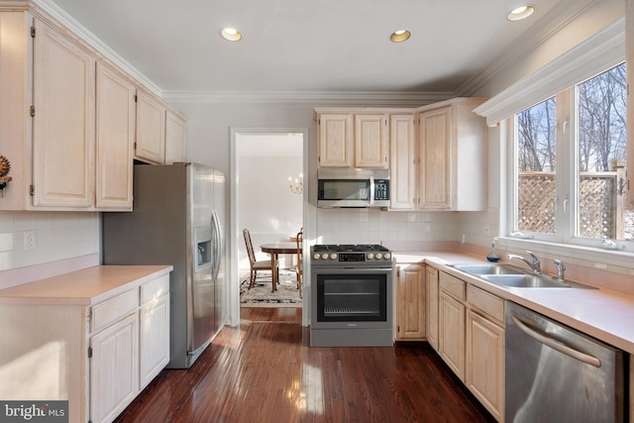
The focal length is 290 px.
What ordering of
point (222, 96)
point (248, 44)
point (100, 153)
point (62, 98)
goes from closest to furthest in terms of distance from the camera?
point (62, 98), point (100, 153), point (248, 44), point (222, 96)

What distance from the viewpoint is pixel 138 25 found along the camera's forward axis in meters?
2.13

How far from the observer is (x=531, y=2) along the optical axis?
1864 millimetres

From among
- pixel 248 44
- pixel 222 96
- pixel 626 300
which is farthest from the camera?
pixel 222 96

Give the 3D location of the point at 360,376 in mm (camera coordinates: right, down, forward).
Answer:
(346, 1330, 2346)

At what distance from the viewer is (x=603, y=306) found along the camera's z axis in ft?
4.39

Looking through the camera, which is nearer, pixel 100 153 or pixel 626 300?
pixel 626 300

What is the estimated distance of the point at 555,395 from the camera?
4.12ft

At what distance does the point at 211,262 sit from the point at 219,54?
1868mm

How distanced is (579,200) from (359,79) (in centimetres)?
213

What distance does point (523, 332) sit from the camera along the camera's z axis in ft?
4.78

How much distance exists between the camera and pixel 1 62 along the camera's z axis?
1.48 m

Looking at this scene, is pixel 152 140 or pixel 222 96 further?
pixel 222 96

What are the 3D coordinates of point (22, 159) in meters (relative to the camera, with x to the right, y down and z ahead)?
(-1.52, -0.27, 1.51)

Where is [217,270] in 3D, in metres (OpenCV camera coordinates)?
(-1.00, 0.59, 2.92)

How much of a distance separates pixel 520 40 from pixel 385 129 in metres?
1.28

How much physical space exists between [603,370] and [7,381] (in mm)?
2683

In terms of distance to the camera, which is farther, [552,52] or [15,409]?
[552,52]

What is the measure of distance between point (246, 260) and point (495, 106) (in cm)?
557

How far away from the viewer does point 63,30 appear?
1658 millimetres

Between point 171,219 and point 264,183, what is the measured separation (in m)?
4.61

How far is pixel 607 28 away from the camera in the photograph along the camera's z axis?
1.42 m

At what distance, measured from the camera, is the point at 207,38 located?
7.49ft
